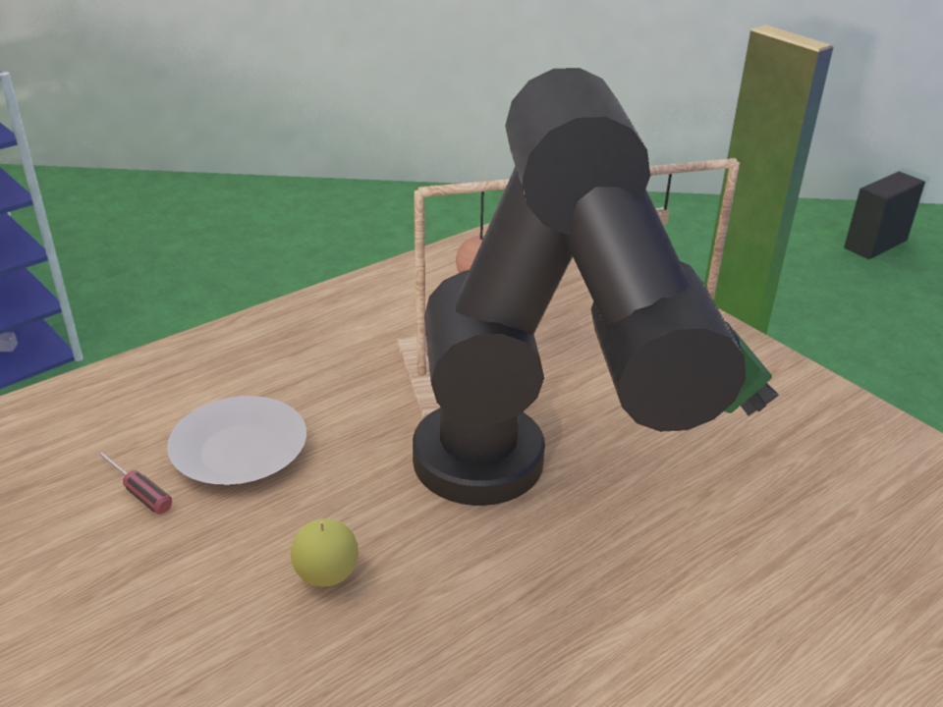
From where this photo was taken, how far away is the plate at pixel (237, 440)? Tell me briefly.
Estimated at 1082 millimeters.
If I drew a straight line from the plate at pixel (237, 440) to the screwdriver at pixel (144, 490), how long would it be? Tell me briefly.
Around 124 millimeters, point to point.
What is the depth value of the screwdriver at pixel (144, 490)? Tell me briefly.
Estimated at 990 millimeters.
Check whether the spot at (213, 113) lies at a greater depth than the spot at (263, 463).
Yes.
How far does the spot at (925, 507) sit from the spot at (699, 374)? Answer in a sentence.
It comes to 384 millimeters.
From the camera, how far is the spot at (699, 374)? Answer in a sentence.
I'd say 810 millimeters.
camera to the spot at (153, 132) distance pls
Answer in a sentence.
The camera is 3602 millimeters from the spot at (153, 132).
